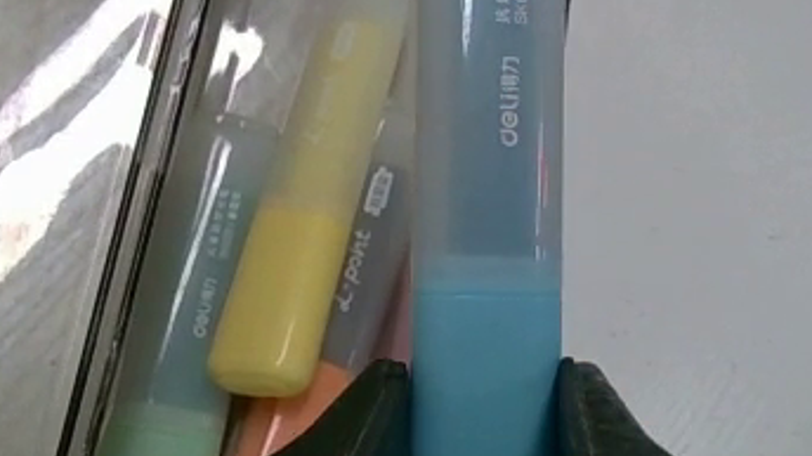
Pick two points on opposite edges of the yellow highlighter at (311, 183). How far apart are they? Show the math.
Real size ≈ 2.0 cm
Opposite edges: (270, 172), (357, 195)
Size in pixels = √((357 - 270)² + (195 - 172)²) = 90 px
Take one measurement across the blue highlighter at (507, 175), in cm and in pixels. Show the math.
Real size ≈ 2.2 cm
Opposite edges: (417, 174), (561, 176)
Size in pixels = √((561 - 417)² + (176 - 174)²) = 144 px
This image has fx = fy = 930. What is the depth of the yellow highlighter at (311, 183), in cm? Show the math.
Distance from the camera = focal length · real size / size in pixels = 930 · 2.0 / 90 = 20.7 cm
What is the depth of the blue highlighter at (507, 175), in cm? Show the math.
Distance from the camera = focal length · real size / size in pixels = 930 · 2.2 / 144 = 14.2 cm
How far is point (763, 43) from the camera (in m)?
0.316
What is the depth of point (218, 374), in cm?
19.5
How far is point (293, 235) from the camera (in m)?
0.203
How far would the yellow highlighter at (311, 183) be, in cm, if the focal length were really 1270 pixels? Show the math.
Distance from the camera = focal length · real size / size in pixels = 1270 · 2.0 / 90 = 28.2 cm
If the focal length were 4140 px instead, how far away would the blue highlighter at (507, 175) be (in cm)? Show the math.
Distance from the camera = focal length · real size / size in pixels = 4140 · 2.2 / 144 = 63.2 cm
